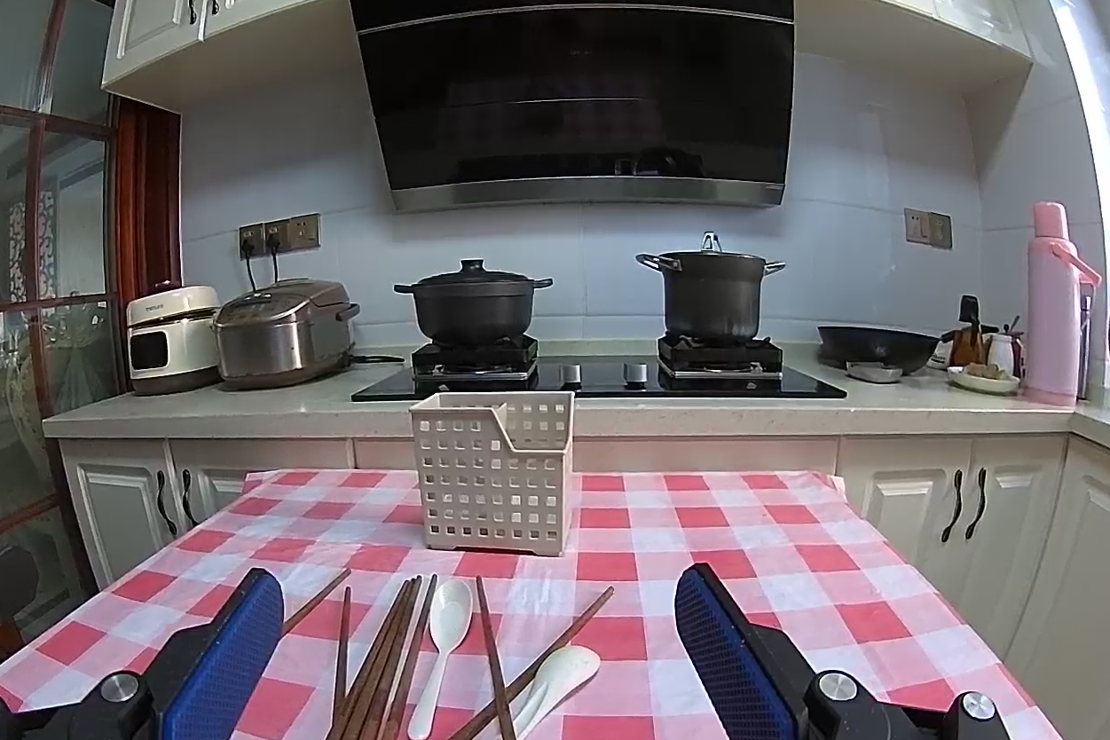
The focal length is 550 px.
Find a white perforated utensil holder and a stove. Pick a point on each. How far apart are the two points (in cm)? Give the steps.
White perforated utensil holder: at (494, 453), depth: about 51.0 cm
Stove: at (751, 369), depth: about 89.5 cm
Gap in the image plane: about 48.9 cm
Depth gap = 89.5 - 51.0 = 38.5 cm
Distance = sqrt(gap in the image plane^2 + depth gap^2) = sqrt(48.9^2 + 38.5^2) = 62.2 cm
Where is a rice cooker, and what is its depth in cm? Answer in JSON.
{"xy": [169, 325], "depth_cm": 108.0}
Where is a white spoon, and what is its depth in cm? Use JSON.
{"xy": [568, 665], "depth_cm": 34.3}
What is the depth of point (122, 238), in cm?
128.3
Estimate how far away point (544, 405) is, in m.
0.56
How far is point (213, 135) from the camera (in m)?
1.32
